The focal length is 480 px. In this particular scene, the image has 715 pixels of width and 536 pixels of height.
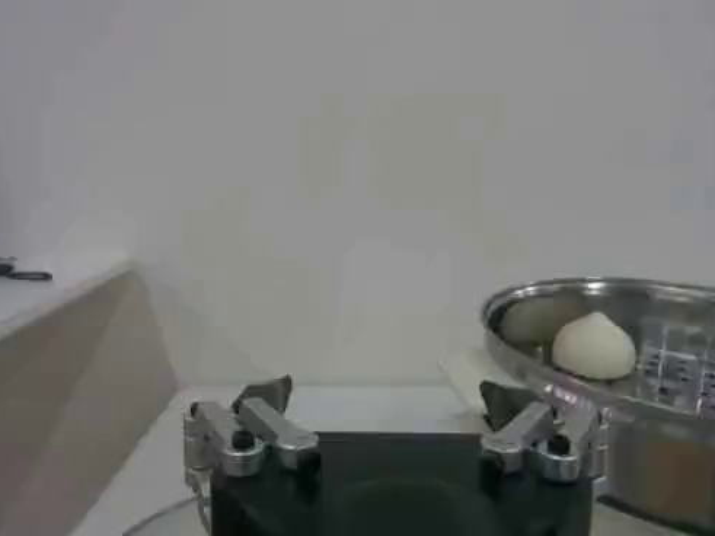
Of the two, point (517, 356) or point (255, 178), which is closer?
point (517, 356)

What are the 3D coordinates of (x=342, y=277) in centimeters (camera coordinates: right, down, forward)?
(-2.1, 1.4, 71.9)

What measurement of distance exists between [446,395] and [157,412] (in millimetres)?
460

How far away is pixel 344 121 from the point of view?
67.4 centimetres

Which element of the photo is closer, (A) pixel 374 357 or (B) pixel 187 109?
(B) pixel 187 109

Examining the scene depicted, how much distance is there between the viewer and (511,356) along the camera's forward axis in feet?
1.114

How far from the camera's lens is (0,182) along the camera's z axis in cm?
70.7

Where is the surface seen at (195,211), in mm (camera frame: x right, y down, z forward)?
(-237, -82, 707)

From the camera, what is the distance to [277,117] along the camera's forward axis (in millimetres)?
676

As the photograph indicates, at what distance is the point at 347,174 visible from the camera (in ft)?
2.258

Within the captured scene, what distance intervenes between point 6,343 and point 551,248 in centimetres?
84.6

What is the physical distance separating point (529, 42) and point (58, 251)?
0.737 m

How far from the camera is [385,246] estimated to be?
70.8 cm

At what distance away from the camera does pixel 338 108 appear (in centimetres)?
67.0

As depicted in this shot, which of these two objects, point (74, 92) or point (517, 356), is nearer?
point (517, 356)

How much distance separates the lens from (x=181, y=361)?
75.5cm

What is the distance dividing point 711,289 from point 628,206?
0.249 m

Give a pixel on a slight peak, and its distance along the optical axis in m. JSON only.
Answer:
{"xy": [600, 319], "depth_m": 0.456}
